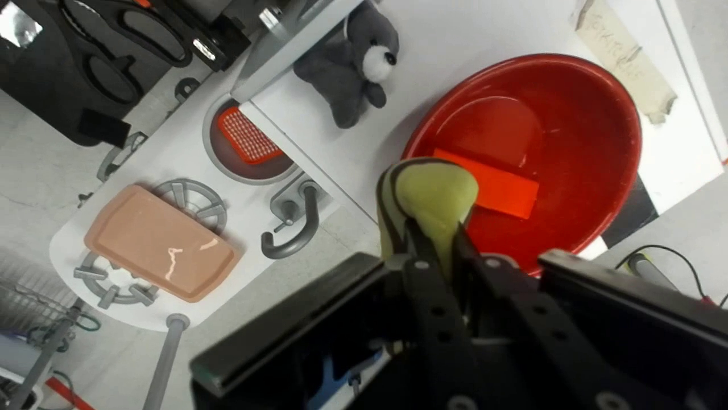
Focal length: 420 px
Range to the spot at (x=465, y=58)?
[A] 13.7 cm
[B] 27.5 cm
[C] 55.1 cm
[B]
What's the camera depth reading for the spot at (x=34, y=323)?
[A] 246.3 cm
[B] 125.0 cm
[B]
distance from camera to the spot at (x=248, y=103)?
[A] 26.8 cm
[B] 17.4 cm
[A]
